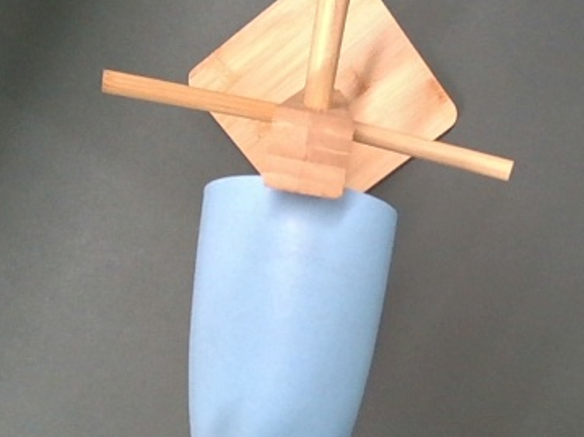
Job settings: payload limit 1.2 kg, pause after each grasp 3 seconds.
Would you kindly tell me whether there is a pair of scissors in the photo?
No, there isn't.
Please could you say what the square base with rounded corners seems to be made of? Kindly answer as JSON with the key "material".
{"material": "wood"}
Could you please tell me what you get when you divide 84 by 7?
Dividing 84 by 7 gives 12.
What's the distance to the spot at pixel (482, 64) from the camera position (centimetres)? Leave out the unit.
51.0
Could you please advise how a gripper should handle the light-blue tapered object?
Grip the sides gently, without squeezing.
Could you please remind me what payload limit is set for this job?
1.2 kg
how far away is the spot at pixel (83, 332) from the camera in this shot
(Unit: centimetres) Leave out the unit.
58.8
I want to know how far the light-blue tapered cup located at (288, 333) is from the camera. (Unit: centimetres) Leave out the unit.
22.1
